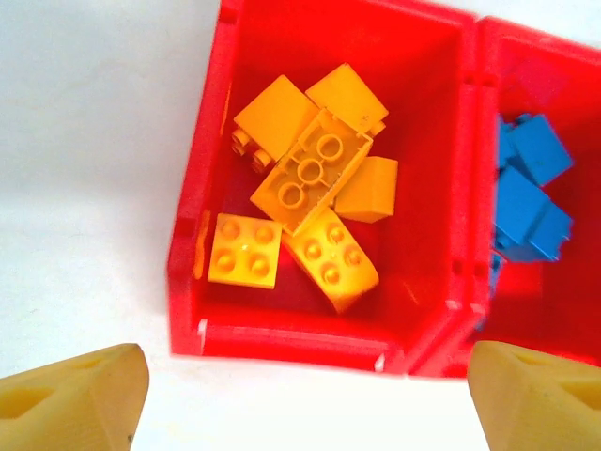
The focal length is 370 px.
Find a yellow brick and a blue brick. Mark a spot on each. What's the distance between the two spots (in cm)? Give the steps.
Yellow brick: pixel (366, 199), depth ≈ 20.3 cm
Blue brick: pixel (541, 159), depth ≈ 22.5 cm
Difference in the image plane ≈ 11.5 cm
Depth difference = 22.5 - 20.3 = 2.2 cm
Distance = √(difference in the image plane² + depth difference²) = √(11.5² + 2.2²) = 11.7 cm
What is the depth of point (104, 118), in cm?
21.3
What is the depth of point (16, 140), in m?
0.202
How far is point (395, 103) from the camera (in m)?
0.232
